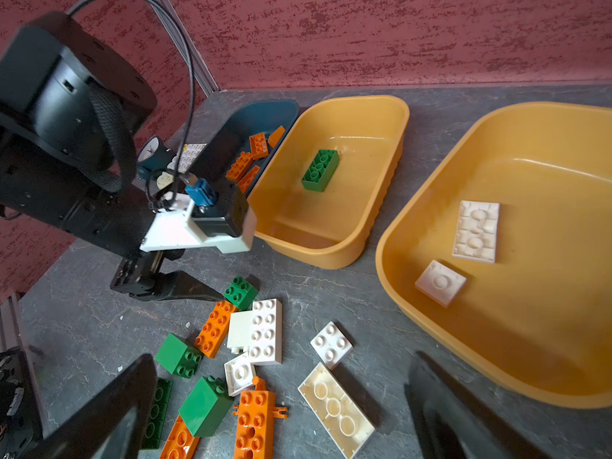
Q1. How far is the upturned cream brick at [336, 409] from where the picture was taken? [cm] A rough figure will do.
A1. roughly 23cm

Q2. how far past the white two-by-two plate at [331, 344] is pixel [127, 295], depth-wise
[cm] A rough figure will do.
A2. roughly 14cm

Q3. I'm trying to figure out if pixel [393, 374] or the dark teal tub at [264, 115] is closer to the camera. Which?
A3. pixel [393, 374]

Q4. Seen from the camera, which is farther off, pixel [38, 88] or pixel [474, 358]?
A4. pixel [474, 358]

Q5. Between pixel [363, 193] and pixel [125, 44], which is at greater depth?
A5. pixel [125, 44]

